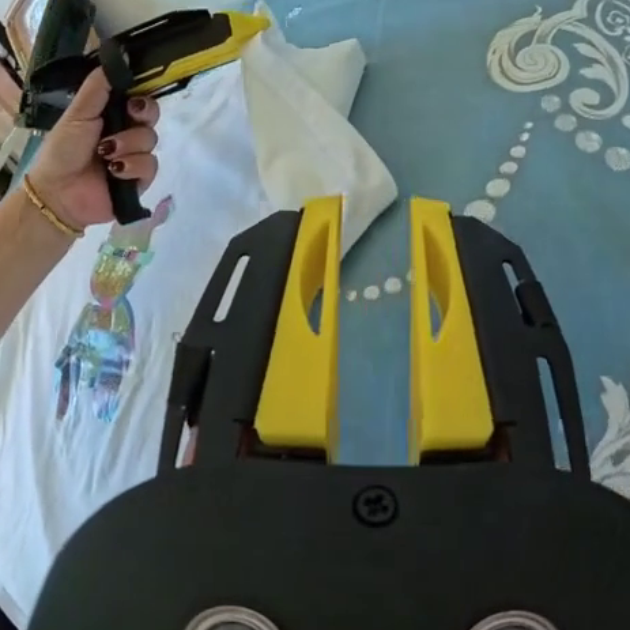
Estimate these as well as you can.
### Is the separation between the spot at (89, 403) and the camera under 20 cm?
No.

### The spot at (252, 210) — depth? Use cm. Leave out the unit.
33.6

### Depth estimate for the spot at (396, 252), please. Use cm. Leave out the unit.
25.1

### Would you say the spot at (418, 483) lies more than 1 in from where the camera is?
Yes.

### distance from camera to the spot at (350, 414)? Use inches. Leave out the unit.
9.2

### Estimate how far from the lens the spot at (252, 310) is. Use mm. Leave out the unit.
86

